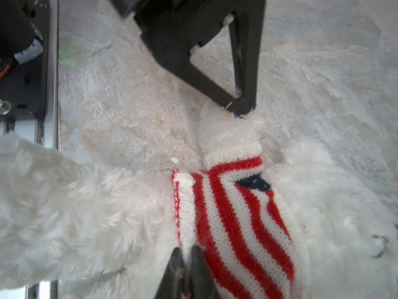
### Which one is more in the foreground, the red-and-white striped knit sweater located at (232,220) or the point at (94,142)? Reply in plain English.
Going with the red-and-white striped knit sweater located at (232,220).

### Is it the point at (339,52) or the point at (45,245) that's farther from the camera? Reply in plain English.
The point at (339,52), by depth.

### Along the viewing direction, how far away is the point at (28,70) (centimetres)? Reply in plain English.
19.3 cm from the camera.

